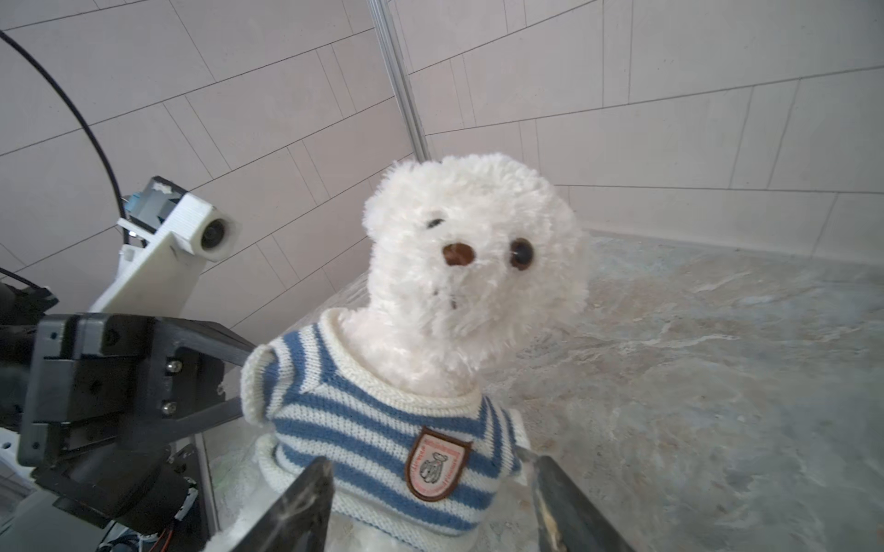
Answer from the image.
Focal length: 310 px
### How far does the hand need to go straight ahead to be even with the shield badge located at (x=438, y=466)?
4 cm.

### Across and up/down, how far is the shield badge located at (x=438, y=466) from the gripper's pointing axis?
Right 1 cm, down 5 cm.

